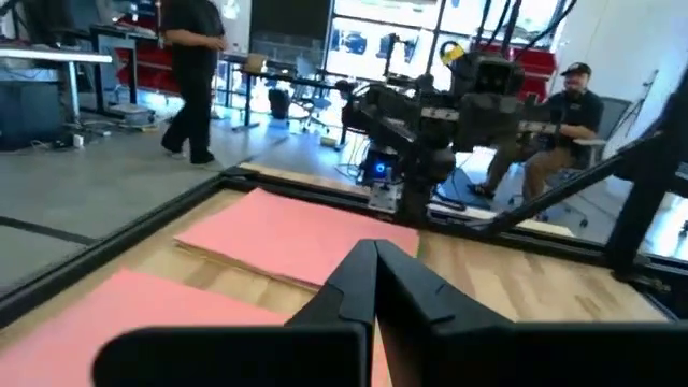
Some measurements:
Prompt: Please report the distance between the lens and the spot at pixel (588,17). I need it in cm.
Response: 394.9 centimetres.

Prompt: Please report the distance between the lens and the spot at pixel (419,22). I need it in cm.
Response: 426.6 centimetres.

Prompt: Please report the distance between the lens and the spot at pixel (478,83). I need it in cm.
Response: 46.2 centimetres.

Prompt: Please report the distance between the lens and the spot at pixel (46,301). I need it in cm.
Response: 32.9 centimetres.

Prompt: Please report the distance between the lens and the spot at pixel (71,328). I need it in cm.
Response: 30.6 centimetres.

Prompt: Please report the distance between the lens and the spot at pixel (30,364). I need it in cm.
Response: 26.9 centimetres.

Prompt: Estimate the camera's range to the spot at pixel (650,127). I need it in cm.
Response: 54.9 centimetres.

Prompt: How far apart are the spot at pixel (30,364) and the spot at pixel (588,17) in real space, point to point (cm)?
Response: 523.6 centimetres.

